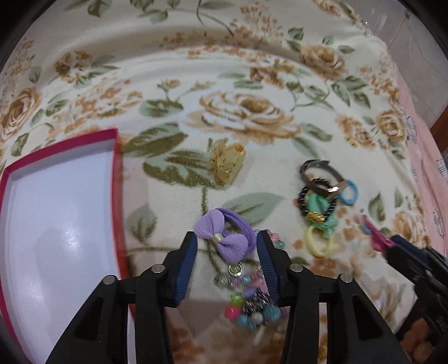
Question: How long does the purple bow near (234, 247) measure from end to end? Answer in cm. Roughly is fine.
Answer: about 5 cm

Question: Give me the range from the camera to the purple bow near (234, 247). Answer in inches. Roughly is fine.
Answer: about 5 in

